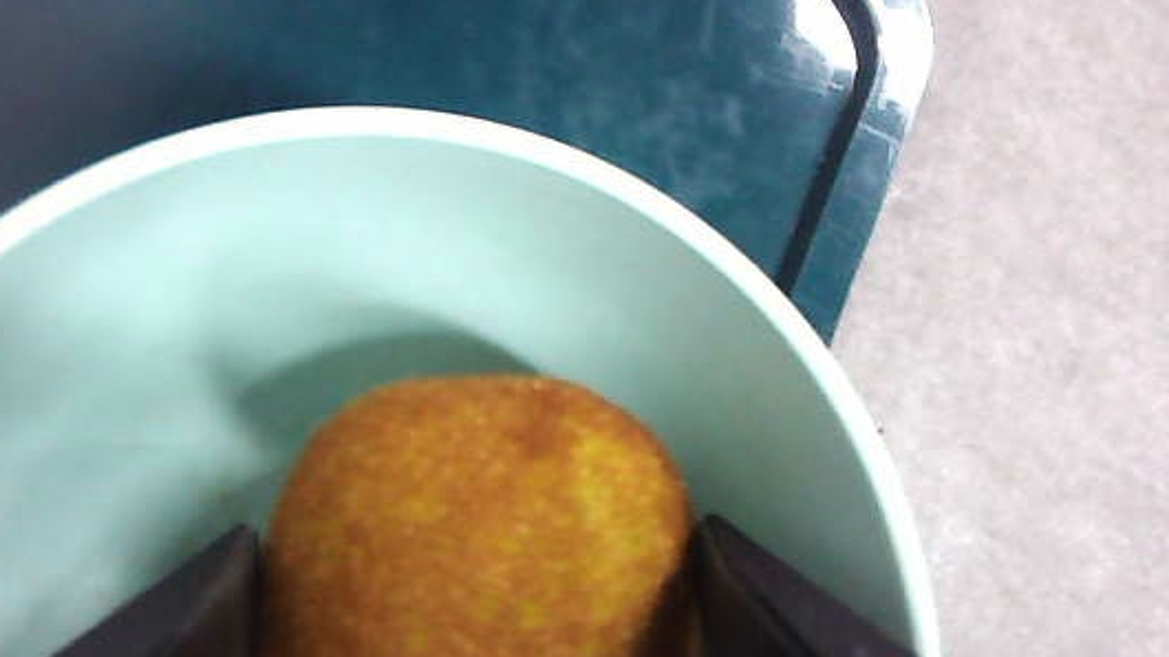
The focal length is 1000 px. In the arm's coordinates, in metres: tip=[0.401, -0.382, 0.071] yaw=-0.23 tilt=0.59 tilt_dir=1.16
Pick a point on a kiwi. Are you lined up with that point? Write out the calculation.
Kiwi: at (464, 609)
Going straight down, the gripper lands at: (487, 550)
Gap right in the image ≈ -0.005 m
Gap up in the image ≈ -0.006 m
Image right, in the arm's axes = (cos(yaw), sin(yaw)) = (cos(-0.23), sin(-0.23)) = (0.974, -0.228)
Image up, in the arm's axes = (-sin(yaw), cos(yaw)) = (0.228, 0.974)
Move = gap right * image right + gap up * image up = -0.005 * (0.974, -0.228) + (-0.006) * (0.228, 0.974) = (-0.006, -0.005) m
New position = tip + move = (0.401, -0.382) + (-0.006, -0.005) = (0.395, -0.387) m
Length of the move = sqrt((-0.006)^2 + (-0.005)^2) = 0.008 m
Lined up (within 0.02 m)? 0.008 < 0.02, so yes
